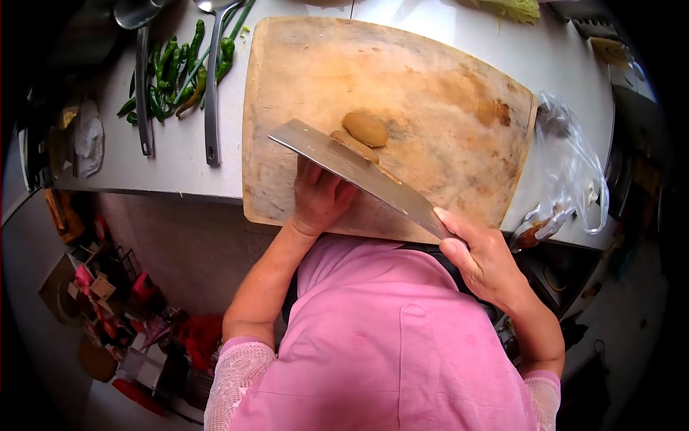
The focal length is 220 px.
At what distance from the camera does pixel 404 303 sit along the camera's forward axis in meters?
0.22

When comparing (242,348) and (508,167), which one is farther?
(508,167)

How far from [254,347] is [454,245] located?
9.71 inches

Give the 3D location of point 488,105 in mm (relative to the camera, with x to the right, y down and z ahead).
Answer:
(220, -176, 235)

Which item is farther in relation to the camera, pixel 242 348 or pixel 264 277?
pixel 264 277

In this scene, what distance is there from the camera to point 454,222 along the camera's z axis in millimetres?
215

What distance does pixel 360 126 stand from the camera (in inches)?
9.98

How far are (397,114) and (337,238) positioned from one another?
0.25 meters

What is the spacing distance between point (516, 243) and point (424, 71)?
1.284ft

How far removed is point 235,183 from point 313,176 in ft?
0.55

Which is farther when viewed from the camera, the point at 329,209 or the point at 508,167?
the point at 508,167

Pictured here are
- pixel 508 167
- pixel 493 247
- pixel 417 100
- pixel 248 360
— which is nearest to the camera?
pixel 493 247

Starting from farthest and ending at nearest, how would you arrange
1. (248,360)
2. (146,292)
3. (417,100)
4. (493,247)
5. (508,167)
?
(146,292) → (508,167) → (417,100) → (248,360) → (493,247)

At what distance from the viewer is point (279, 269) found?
29.1 cm

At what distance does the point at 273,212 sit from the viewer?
0.33 meters

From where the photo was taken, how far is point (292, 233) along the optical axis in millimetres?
289

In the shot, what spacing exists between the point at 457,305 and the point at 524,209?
342mm

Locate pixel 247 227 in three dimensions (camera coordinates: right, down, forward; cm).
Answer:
(-55.6, 1.8, 126.8)

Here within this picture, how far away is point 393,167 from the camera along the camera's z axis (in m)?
0.29

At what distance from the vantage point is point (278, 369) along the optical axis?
164mm

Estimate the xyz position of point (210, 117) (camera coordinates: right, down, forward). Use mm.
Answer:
(-190, -157, 258)

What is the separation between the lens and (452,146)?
0.27 metres

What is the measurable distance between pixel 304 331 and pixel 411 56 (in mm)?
349
